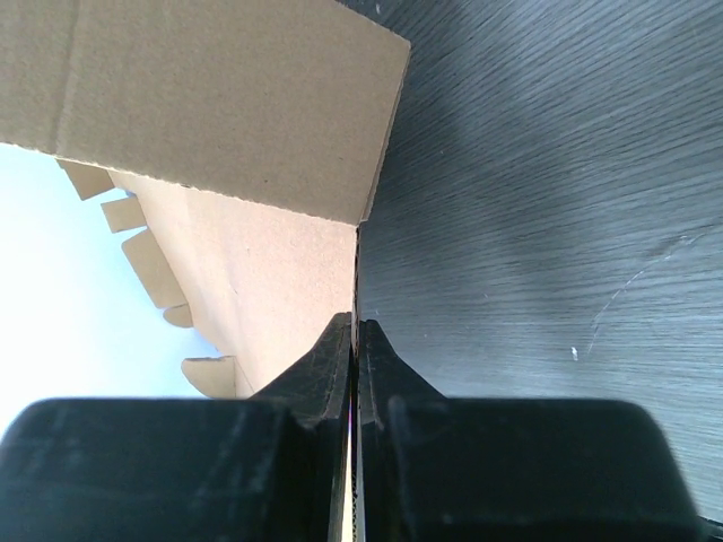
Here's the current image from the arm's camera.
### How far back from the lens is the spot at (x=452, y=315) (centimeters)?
About 27.9cm.

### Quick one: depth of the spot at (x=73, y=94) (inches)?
About 4.2in.

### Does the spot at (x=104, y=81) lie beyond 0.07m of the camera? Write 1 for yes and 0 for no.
1

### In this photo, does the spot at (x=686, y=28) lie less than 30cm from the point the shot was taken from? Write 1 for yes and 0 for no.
1

